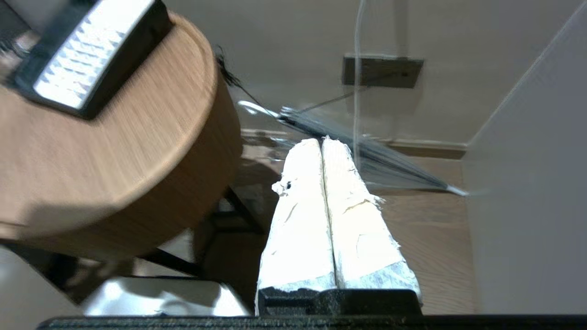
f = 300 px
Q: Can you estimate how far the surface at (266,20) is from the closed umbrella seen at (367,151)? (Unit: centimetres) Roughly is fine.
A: Estimated: 44 centimetres.
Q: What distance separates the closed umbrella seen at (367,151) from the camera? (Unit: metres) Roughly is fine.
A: It's about 0.84 metres away.
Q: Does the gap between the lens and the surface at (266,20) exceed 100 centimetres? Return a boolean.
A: False
